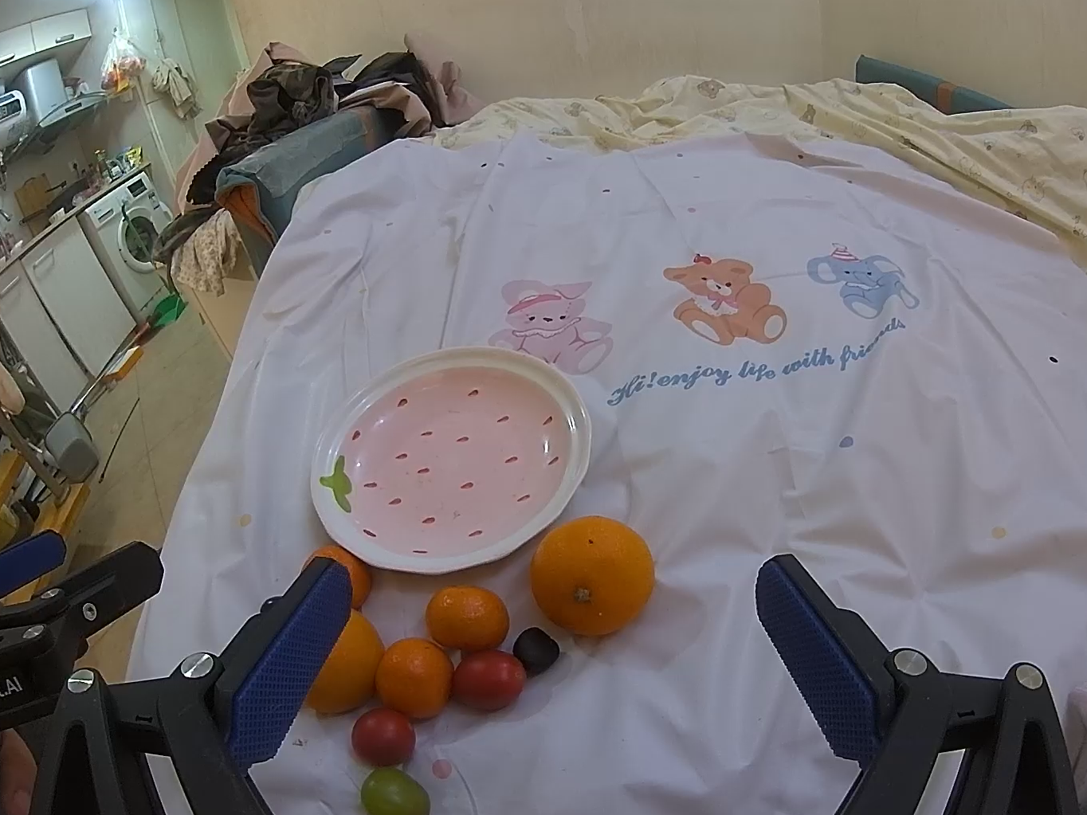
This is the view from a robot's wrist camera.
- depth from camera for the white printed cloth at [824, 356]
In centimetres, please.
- From the viewpoint of this photo, the white printed cloth at [824, 356] is 35.7 centimetres away.
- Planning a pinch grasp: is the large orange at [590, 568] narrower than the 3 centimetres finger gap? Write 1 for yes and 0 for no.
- 0
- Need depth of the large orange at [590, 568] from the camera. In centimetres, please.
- In this image, the depth of the large orange at [590, 568] is roughly 22.9 centimetres.
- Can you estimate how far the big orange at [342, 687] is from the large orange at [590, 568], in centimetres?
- The real-world distance between the large orange at [590, 568] and the big orange at [342, 687] is approximately 13.9 centimetres.
